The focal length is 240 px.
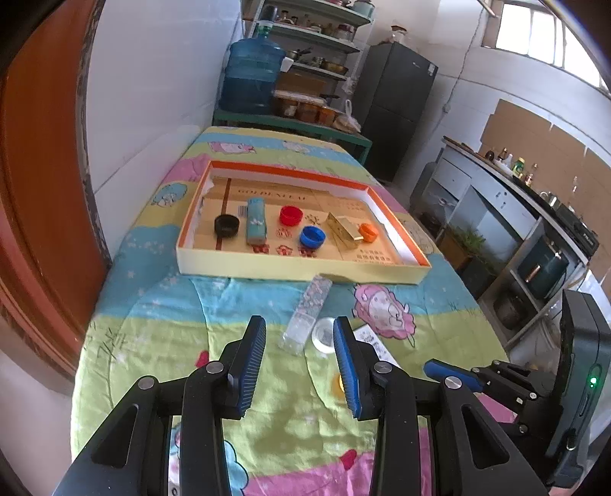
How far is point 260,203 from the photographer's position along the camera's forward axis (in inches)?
11.98

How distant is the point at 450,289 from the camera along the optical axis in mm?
313

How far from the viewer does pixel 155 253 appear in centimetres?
21.7

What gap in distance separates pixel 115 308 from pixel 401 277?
31.4 cm

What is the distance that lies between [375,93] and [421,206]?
1.098 m

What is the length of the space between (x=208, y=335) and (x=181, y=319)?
0.027m

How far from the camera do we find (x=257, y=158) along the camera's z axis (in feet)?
1.597

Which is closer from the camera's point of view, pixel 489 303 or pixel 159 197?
pixel 159 197

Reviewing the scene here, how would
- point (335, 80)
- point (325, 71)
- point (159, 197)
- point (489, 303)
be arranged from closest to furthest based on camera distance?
1. point (159, 197)
2. point (489, 303)
3. point (325, 71)
4. point (335, 80)

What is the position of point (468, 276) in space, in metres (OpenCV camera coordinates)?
(0.985, 0.089, 1.131)

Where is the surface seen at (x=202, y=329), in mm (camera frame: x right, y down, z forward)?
(-80, 56, 176)

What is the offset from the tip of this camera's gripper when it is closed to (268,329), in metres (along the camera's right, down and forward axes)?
(-0.028, 0.023, 0.063)

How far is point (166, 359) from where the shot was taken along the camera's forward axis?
5.75 inches

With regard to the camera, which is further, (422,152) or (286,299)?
(422,152)

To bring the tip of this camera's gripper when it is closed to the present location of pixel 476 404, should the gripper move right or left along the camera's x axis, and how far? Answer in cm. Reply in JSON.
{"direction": "right", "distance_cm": 5.7}

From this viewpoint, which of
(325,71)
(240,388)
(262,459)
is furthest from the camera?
(325,71)

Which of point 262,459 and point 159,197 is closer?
point 262,459

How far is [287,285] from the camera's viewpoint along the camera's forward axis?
234 millimetres

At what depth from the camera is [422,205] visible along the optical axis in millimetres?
1544

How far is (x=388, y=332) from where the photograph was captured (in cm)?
22.3

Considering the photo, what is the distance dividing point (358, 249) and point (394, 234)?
8.6 cm

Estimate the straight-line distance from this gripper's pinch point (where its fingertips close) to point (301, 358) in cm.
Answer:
6.9

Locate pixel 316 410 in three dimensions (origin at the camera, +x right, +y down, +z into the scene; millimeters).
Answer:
(11, 112, 151)

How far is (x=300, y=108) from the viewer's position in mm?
997

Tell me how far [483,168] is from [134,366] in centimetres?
155.6

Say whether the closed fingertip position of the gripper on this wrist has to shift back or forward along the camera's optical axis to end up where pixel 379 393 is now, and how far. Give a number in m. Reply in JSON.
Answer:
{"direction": "back", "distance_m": 0.062}

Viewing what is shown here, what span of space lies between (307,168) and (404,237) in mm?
286
